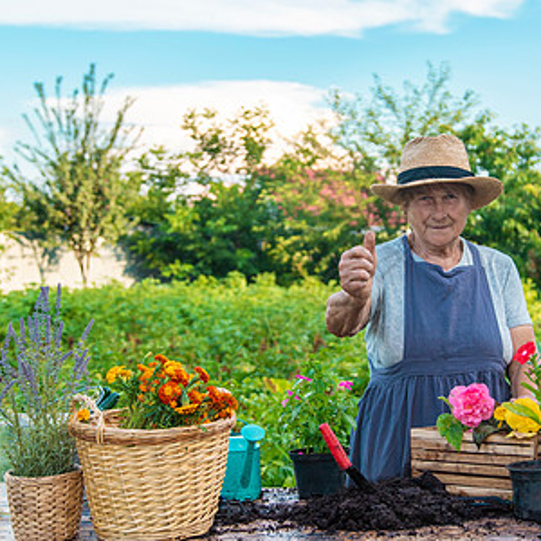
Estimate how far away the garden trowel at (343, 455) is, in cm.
193.6
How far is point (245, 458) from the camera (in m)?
2.115
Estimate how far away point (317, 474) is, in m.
2.125
